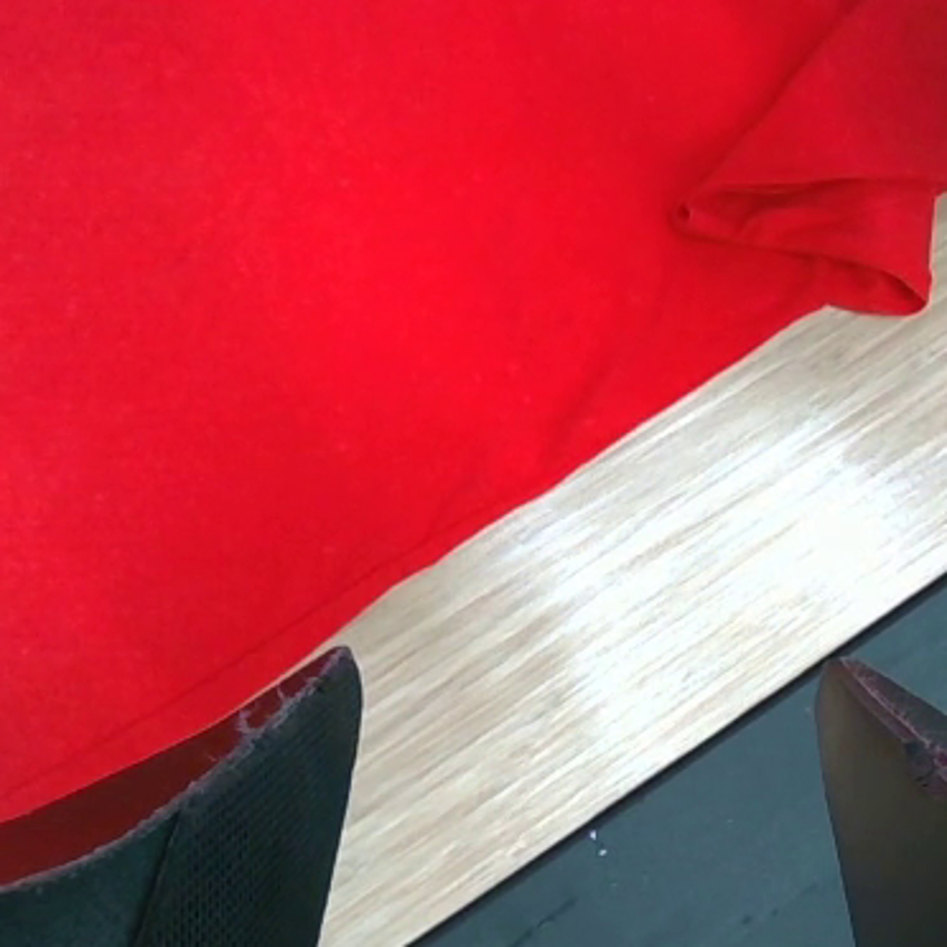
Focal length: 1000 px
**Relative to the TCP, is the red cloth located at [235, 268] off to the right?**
no

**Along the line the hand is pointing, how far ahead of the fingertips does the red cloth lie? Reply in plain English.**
The red cloth is 7.8 in ahead.

